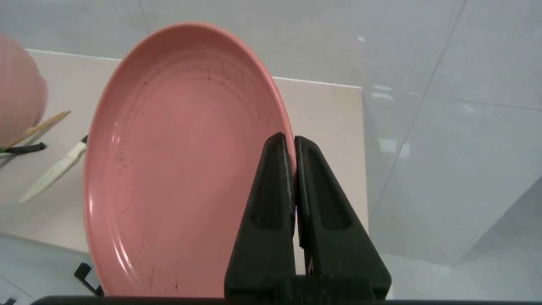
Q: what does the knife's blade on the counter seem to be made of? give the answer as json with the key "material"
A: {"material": "metal"}
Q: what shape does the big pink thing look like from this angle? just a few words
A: a rounded oval
Q: Is point (242,35) more in the foreground than point (484,266)? (yes/no)
A: Yes.
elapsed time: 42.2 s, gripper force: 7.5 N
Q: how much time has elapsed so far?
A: 42.2 s have elapsed so far.
Q: Say the depth of the plate near (177,177). [centimeters]
A: 19.6 centimetres.
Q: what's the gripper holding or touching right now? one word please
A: plate
Q: Okay, point (197,189) versus point (251,24): which one's closer to the camera?
A: Point (197,189).
Q: Say whether point (461,99) sits closer to the lens than point (415,260) does. (yes/no)
A: Yes.
